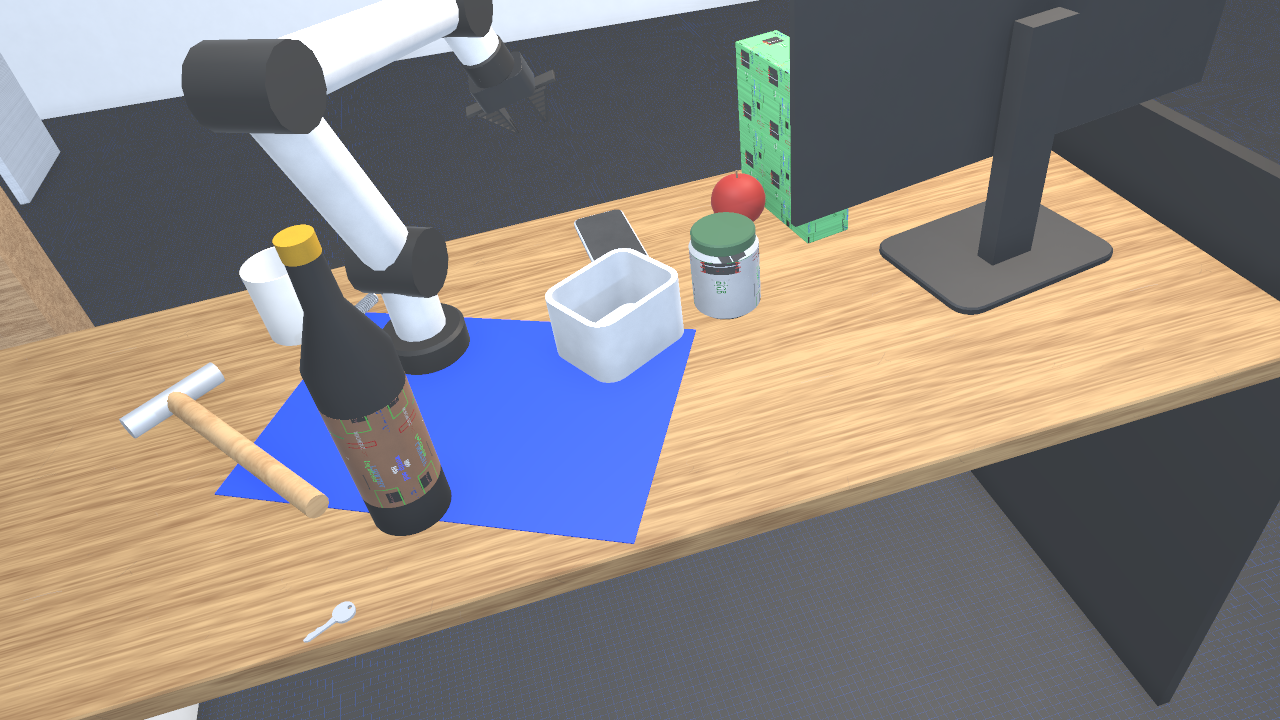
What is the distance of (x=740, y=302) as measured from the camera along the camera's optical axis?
0.960 meters

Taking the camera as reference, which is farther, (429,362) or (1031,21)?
(429,362)

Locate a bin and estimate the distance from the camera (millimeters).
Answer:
(605, 300), 995 millimeters

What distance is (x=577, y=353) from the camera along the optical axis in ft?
3.038

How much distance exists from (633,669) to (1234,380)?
38.07 inches

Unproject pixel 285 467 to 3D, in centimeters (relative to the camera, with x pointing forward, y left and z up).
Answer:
(84.9, 35.0, -10.6)

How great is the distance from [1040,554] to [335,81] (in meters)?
1.337

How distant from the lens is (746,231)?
36.61 inches

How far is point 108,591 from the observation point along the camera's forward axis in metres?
0.784

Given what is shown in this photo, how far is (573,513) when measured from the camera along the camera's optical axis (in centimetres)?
78.7

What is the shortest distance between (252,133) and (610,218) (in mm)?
530

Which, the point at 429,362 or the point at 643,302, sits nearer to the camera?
the point at 643,302

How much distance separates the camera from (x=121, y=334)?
110.7 centimetres

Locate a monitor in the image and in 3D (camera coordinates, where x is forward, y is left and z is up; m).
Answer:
[970, 105], at (0.866, -0.333, 0.257)

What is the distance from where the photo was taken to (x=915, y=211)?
1105 millimetres

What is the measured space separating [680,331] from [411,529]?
36.0 centimetres

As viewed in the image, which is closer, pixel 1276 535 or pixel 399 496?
pixel 399 496

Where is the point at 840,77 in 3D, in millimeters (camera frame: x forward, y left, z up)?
(782, -182, 257)

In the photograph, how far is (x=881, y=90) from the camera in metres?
0.809
